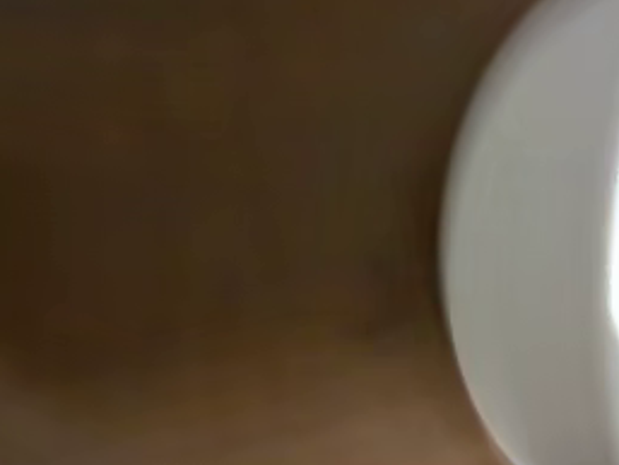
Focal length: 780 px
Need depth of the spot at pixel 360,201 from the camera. about 12.8 centimetres
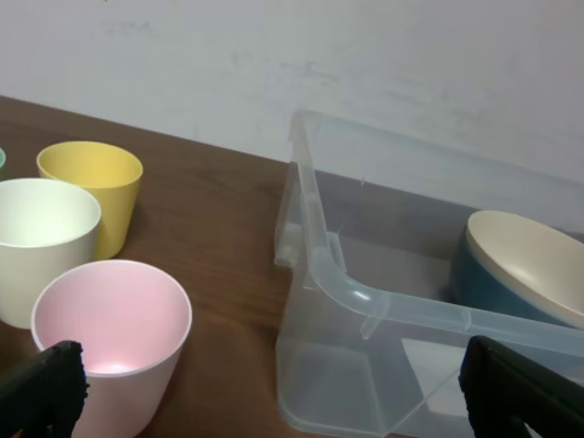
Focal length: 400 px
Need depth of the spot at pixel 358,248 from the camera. about 46.3 centimetres
